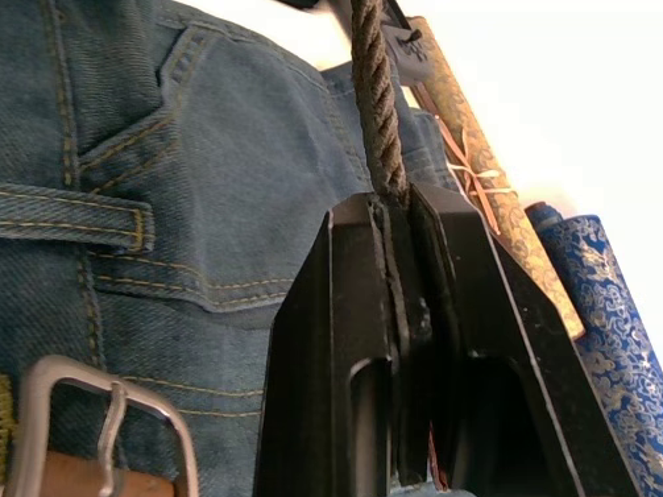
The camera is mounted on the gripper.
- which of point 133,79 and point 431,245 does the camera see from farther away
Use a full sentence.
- Of the pair point 133,79 and point 431,245, the one farther out is point 133,79.
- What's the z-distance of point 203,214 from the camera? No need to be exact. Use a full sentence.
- Point 203,214 is at a depth of 7 inches.
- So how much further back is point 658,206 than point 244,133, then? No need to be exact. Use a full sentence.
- The distance from the camera to point 658,206 minus the distance to point 244,133 comes out to 12 inches.
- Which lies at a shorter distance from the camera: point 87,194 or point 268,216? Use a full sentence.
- Comparing point 87,194 and point 268,216, the smaller distance from the camera belongs to point 87,194.
